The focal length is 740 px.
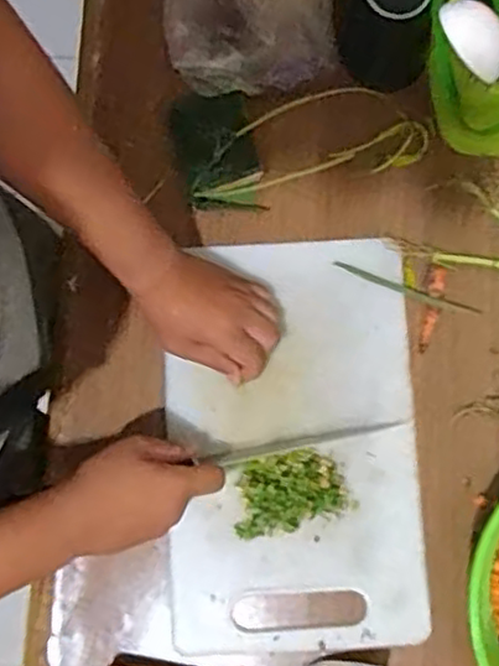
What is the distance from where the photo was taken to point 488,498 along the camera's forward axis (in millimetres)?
660

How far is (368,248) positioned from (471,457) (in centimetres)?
21.8

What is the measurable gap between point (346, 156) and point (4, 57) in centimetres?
36.0

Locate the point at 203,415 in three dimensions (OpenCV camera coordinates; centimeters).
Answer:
(-4.0, 7.5, 69.1)

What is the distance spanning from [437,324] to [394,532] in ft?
0.64

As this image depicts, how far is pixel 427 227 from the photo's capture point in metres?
0.69

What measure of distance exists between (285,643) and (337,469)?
0.507 ft

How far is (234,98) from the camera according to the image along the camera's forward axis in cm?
70.4

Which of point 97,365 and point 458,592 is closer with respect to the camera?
point 458,592

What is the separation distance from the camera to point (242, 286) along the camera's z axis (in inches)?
26.11

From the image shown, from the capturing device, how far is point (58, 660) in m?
0.67

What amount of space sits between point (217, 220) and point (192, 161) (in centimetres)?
6.1

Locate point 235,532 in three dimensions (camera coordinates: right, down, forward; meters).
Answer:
(-0.010, 0.179, 0.676)

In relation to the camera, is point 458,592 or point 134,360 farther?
point 134,360

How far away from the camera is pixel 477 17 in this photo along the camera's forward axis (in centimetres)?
54.8

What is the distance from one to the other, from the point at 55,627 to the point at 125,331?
26.8 centimetres

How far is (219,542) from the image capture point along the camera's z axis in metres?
0.68

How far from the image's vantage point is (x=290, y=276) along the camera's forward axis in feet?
2.32

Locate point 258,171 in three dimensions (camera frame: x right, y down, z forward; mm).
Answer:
(10, -157, 709)

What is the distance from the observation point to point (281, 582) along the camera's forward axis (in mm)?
667
